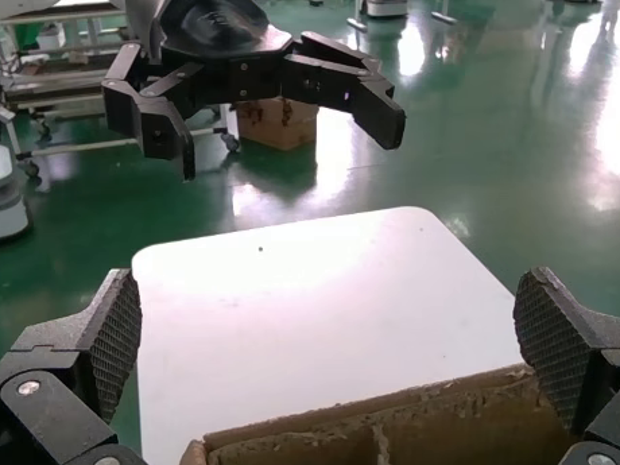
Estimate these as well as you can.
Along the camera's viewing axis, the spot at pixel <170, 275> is 1.0 meters out.
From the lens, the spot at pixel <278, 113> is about 2.9 meters away.
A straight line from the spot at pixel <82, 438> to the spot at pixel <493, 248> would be 2.2 meters long.
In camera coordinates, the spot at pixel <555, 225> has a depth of 2.3 meters.
